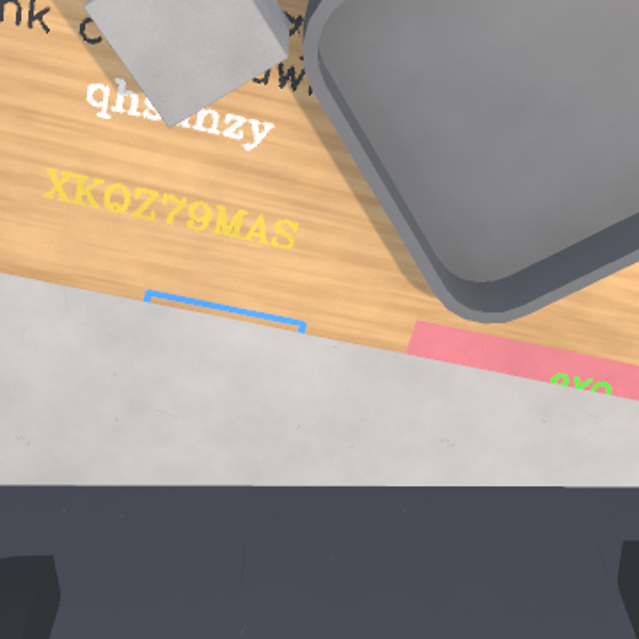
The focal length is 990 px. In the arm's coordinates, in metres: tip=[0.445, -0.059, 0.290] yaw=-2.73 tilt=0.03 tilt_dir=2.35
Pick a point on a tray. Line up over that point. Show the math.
Tray: pixel (590, 125)
Going straight down, the gripper lands at: (316, 22)
Gap right in the image ≈ 0.125 m
Gap up in the image ≈ -0.058 m
Image right, in the arm's axes = (cos(yaw), sin(yaw)) = (cos(-2.73), sin(-2.73)) = (-0.916, -0.400)
Image up, in the arm's axes = (-sin(yaw), cos(yaw)) = (0.400, -0.916)
Move = gap right × image right + gap up × image up = 0.125 × (-0.916, -0.400) + (-0.058) × (0.400, -0.916) = (-0.138, 0.003) m
Target = tip + move = (0.445, -0.059) + (-0.138, 0.003) = (0.307, -0.056) m
Length of the move = √((-0.138)² + 0.003²) = 0.138 m
Lined up before the move (within 0.02 m)? 0.138 ≥ 0.02, so no
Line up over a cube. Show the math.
Cube: pixel (192, 47)
Going straight down, the gripper lands at: (316, 22)
Gap right in the image ≈ -0.048 m
Gap up in the image ≈ -0.002 m
Image right, in the arm's axes = (cos(yaw), sin(yaw)) = (cos(-2.73), sin(-2.73)) = (-0.916, -0.400)
Image up, in the arm's axes = (-sin(yaw), cos(yaw)) = (0.400, -0.916)
Move = gap right × image right + gap up × image up = -0.048 × (-0.916, -0.400) + (-0.002) × (0.400, -0.916) = (0.043, 0.021) m
Target = tip + move = (0.445, -0.059) + (0.043, 0.021) = (0.488, -0.038) m
Length of the move = √(0.043² + 0.021²) = 0.048 m
Lined up before the move (within 0.02 m)? 0.048 ≥ 0.02, so no
